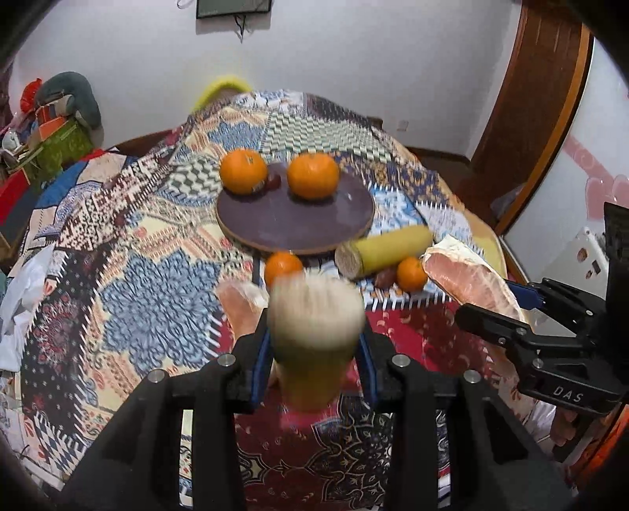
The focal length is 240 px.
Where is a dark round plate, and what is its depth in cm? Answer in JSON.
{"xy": [274, 220], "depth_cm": 27.7}
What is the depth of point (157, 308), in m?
0.175
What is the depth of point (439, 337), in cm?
19.0
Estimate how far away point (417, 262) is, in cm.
22.3
